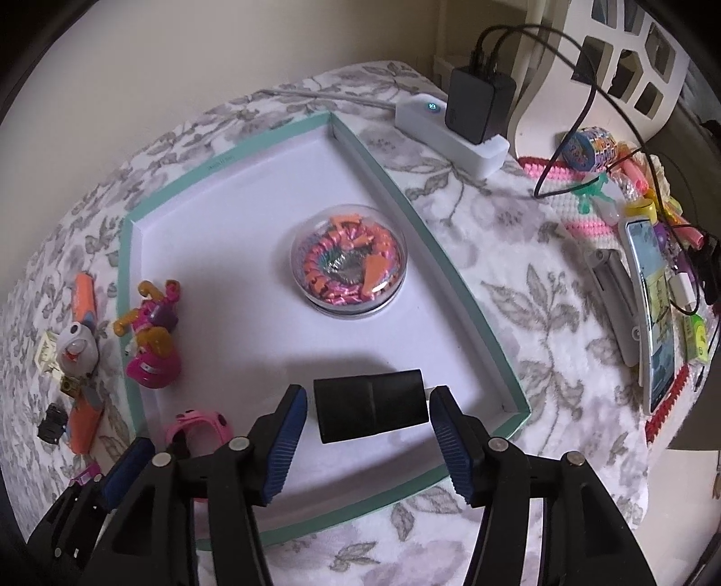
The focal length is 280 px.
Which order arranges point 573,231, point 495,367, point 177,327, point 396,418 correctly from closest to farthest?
1. point 396,418
2. point 495,367
3. point 177,327
4. point 573,231

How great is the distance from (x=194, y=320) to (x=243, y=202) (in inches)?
4.20

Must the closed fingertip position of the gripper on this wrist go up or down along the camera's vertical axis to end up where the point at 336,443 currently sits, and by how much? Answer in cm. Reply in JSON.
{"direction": "down", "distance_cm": 3.6}

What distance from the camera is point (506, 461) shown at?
6.4cm

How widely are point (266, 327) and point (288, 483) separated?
100mm

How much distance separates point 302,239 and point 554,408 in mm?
206

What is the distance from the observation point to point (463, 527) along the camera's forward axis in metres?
0.129

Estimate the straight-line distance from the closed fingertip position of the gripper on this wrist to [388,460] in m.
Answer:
0.050

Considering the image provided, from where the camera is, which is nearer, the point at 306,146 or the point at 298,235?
the point at 298,235

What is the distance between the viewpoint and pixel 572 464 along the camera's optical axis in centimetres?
5.6

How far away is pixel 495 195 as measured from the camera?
8.06 inches

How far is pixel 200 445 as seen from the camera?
14.7 cm

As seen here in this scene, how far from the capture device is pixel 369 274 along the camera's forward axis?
5.84 inches

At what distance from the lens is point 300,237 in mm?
181

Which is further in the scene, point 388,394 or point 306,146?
point 306,146

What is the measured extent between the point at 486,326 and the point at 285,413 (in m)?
0.110

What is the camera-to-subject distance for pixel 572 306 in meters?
0.171

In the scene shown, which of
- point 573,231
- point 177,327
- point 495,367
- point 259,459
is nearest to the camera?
point 259,459

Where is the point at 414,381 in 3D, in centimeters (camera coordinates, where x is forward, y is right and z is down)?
(12.2, 2.2, 2.9)

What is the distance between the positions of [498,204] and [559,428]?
0.181m

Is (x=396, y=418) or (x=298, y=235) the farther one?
(x=298, y=235)

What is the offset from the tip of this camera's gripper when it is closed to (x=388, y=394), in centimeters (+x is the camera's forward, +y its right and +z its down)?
(-1.0, 0.9, -0.3)

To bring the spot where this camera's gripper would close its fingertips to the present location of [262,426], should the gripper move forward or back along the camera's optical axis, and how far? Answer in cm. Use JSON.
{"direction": "back", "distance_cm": 4.5}

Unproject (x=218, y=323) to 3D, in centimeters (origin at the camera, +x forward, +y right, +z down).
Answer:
(17.3, -10.2, 0.4)

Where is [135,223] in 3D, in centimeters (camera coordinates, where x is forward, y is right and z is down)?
(19.4, -22.9, -9.4)

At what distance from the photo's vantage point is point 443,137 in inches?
8.07

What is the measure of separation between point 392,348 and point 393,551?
5.20 inches
